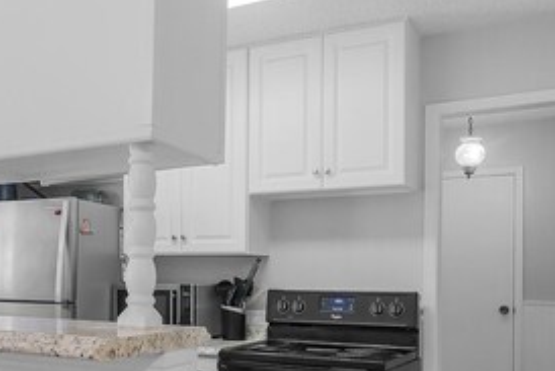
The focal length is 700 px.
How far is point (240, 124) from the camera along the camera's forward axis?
373cm

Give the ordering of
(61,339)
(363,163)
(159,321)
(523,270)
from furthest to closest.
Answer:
1. (523,270)
2. (363,163)
3. (159,321)
4. (61,339)

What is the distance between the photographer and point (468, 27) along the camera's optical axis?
146 inches

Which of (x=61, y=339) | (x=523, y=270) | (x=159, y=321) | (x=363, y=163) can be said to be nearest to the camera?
(x=61, y=339)

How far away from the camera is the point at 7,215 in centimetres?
361

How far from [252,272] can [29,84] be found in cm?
272

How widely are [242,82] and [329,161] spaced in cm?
64

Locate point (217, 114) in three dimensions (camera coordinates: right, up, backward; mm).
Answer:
(-130, 145, -1488)

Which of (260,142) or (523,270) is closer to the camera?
(260,142)

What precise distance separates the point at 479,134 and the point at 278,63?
276 cm

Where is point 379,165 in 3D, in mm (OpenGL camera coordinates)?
(454, 80, -3463)

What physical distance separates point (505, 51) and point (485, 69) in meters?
0.11

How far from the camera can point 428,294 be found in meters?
3.62

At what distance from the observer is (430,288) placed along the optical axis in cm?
362

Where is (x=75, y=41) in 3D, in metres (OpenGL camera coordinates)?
(-0.37, 0.27, -1.29)

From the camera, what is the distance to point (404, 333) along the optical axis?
3.50 m

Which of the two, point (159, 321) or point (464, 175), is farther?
point (464, 175)

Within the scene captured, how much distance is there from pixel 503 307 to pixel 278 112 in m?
2.90

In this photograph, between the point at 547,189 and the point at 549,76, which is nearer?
the point at 549,76

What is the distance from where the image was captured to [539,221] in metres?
5.70

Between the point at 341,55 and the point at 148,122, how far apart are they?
249 centimetres

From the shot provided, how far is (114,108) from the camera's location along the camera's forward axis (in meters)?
1.25

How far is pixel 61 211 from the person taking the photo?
353 centimetres
